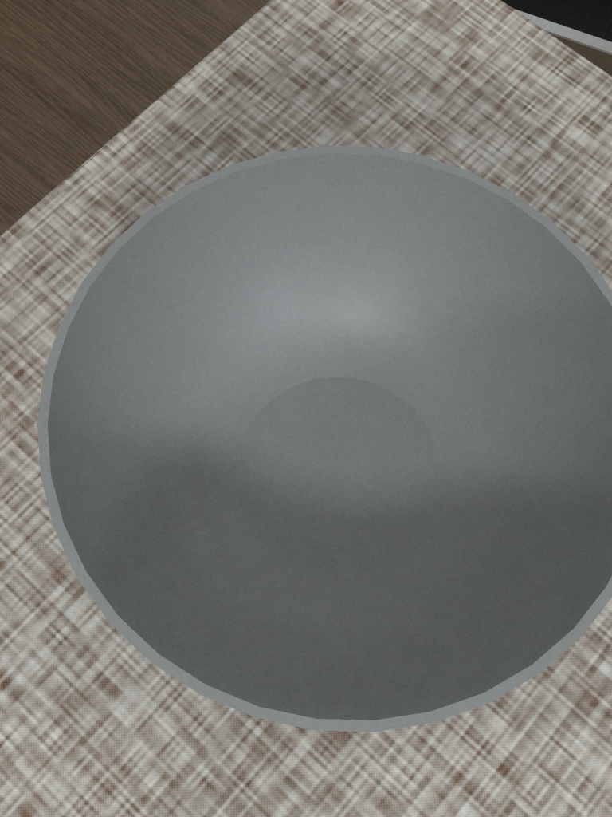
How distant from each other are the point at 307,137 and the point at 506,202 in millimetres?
121

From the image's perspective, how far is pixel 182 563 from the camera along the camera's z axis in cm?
33.9

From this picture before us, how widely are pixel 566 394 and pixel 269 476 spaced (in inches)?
4.28

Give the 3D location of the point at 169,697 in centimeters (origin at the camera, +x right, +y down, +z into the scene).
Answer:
(-4.7, 9.9, 34.3)

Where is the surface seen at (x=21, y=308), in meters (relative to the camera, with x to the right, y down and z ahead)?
(-0.111, -0.039, 0.392)

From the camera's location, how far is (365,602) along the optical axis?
348 mm

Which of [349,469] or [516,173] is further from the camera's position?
[516,173]

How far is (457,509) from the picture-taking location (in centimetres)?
36.1

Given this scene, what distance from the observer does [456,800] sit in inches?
13.11

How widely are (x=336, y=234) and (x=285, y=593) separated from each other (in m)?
0.13

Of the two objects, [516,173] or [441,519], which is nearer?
[441,519]

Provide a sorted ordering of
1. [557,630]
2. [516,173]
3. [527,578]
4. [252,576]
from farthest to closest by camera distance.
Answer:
[516,173] > [252,576] > [527,578] > [557,630]

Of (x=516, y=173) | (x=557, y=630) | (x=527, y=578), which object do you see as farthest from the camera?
(x=516, y=173)

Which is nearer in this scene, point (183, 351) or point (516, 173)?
point (183, 351)

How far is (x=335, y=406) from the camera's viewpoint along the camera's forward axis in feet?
1.23

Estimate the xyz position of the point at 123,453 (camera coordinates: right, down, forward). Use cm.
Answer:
(-6.2, 1.5, 34.0)

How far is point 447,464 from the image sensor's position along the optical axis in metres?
0.37

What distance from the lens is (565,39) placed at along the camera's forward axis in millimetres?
794

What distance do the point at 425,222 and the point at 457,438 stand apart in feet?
0.26

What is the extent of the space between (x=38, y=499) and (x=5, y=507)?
1.2 cm

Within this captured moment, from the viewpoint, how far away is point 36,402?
37.9cm

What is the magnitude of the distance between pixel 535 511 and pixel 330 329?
0.334 ft

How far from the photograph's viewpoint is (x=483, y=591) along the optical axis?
336mm
